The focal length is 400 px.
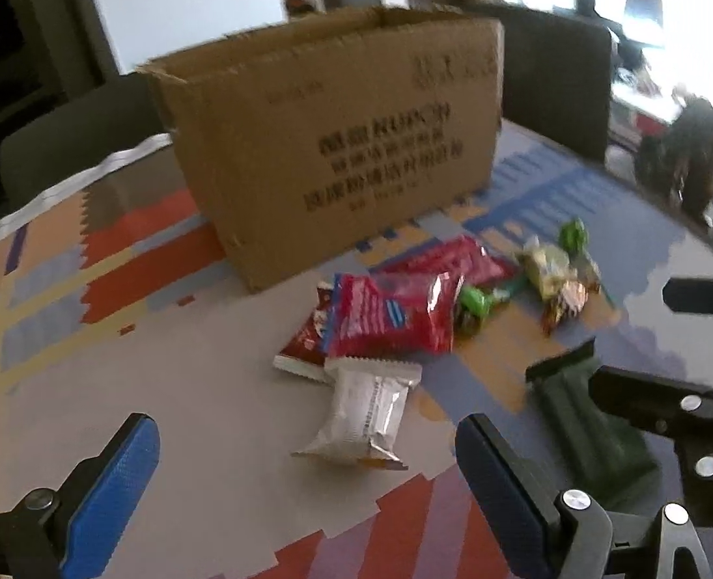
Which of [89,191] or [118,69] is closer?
[89,191]

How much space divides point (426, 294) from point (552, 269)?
0.10 metres

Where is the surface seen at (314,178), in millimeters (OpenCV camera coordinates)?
(-24, -67, 233)

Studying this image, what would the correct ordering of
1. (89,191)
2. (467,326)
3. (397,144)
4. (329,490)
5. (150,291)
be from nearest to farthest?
(329,490) → (467,326) → (397,144) → (150,291) → (89,191)

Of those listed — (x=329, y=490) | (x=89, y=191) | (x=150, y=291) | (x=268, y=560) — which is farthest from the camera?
(x=89, y=191)

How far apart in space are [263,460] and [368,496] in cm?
5.5

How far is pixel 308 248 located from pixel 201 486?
6.45 inches

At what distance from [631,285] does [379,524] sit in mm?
235

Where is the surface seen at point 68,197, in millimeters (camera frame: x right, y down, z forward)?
(-407, -139, 454)

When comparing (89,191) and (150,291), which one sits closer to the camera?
(150,291)

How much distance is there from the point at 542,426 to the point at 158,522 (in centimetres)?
20.0

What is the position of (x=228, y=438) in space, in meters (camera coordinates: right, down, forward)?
(-0.066, 0.078, 0.191)

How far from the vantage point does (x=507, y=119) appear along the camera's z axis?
2.392 feet

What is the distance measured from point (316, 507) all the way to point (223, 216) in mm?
164

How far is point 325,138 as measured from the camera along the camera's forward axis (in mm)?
219

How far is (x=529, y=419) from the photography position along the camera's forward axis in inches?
7.31

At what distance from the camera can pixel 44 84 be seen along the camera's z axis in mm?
1020

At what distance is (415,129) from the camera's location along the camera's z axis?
0.25 metres

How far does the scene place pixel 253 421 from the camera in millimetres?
198

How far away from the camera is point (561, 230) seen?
26.2 centimetres

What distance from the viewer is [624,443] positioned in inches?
6.16

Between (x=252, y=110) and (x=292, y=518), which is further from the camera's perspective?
(x=252, y=110)

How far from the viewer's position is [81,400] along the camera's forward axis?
211 millimetres
